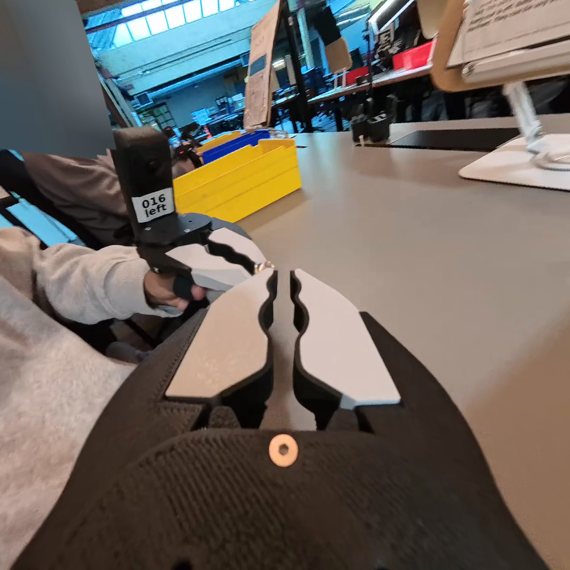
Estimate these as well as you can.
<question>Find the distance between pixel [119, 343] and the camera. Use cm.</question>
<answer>41.7 centimeters</answer>
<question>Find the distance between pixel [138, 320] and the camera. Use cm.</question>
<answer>160.3 centimeters</answer>
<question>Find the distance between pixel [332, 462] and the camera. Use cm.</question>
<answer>4.9 centimeters</answer>
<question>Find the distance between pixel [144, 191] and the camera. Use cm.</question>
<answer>22.1 centimeters</answer>
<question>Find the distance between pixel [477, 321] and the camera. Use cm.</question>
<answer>20.1 centimeters</answer>
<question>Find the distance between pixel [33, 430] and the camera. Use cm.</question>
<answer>19.9 centimeters</answer>
